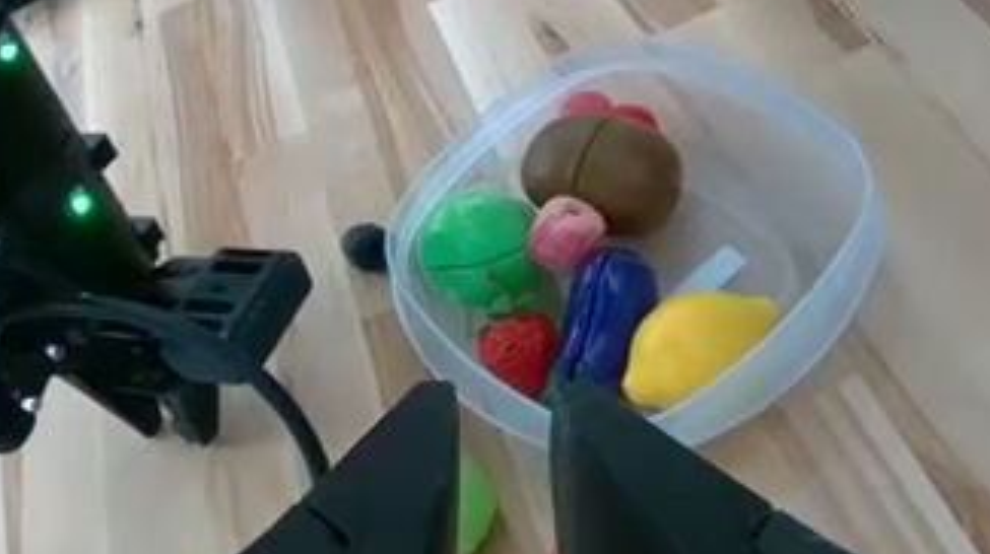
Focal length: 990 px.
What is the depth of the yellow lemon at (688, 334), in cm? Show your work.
Physical span ≈ 3.2 cm
Endpoints: (662, 301), (719, 373)
Span in pixels = sqrt((719 - 662)^2 + (373 - 301)^2) = 92 px
Distance = focal length * physical span / span in pixels = 990 * 3.2 / 92 = 34.4 cm
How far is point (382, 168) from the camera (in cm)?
50.0
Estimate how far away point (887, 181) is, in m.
0.402
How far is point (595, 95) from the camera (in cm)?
44.0
